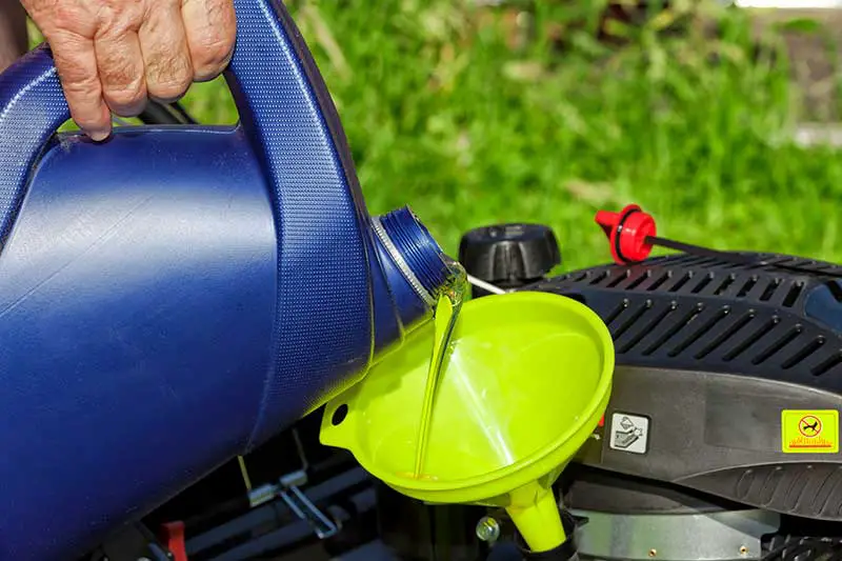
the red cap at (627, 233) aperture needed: 2.8 centimetres
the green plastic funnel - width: 12.9 centimetres
